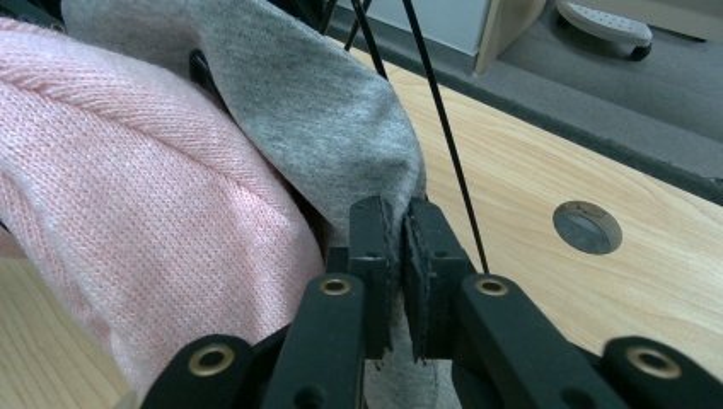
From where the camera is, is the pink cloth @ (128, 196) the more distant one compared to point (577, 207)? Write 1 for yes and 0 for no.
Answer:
0
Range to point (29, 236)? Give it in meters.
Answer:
0.084 m
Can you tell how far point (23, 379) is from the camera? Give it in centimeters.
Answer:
22.3 cm
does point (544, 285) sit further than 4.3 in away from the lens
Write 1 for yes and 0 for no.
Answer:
1
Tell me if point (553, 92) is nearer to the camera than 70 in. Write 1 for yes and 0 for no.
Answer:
1
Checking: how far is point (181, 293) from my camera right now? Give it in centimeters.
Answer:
9.3 cm
